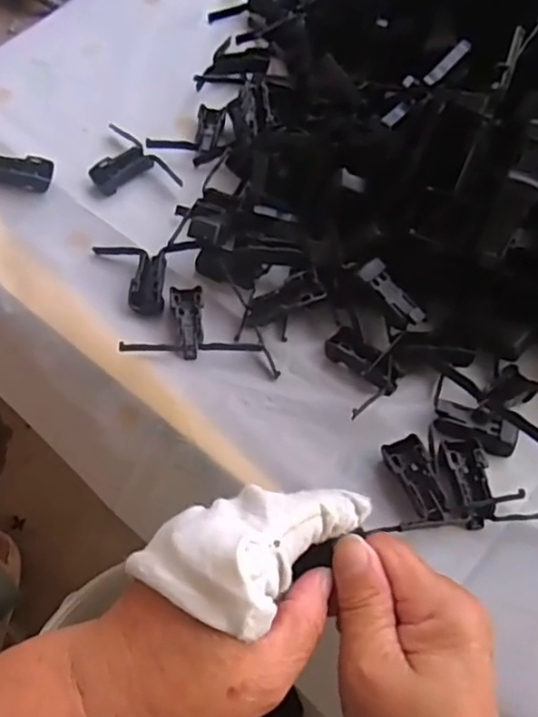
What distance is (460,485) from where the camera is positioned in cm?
34.6

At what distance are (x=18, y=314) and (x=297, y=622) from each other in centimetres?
27.3

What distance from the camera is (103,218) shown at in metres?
0.45

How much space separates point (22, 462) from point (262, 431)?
0.58 meters

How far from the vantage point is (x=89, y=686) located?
219mm

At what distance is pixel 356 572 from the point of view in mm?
259

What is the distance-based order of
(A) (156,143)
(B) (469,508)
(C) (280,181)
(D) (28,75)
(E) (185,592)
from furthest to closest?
(D) (28,75), (A) (156,143), (C) (280,181), (B) (469,508), (E) (185,592)

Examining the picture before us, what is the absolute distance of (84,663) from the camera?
0.23 metres

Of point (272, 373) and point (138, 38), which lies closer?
point (272, 373)

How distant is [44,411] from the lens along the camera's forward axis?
417mm

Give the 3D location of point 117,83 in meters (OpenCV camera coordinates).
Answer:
(-0.125, -0.221, 0.533)

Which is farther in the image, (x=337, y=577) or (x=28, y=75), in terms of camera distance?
(x=28, y=75)

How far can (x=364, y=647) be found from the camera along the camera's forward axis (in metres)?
0.24

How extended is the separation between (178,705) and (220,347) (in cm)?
22.1

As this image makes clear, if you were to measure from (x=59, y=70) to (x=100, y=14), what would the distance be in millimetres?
77

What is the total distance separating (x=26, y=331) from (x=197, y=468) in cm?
14.9

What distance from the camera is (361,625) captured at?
249 mm

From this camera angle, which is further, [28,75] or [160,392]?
[28,75]

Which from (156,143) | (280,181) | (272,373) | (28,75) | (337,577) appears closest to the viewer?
(337,577)

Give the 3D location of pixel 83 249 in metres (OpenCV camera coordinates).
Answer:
(-0.127, -0.073, 0.432)

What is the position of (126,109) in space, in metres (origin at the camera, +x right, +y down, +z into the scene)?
(-0.115, -0.196, 0.520)

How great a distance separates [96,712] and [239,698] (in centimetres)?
5.2

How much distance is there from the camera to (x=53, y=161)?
472 mm
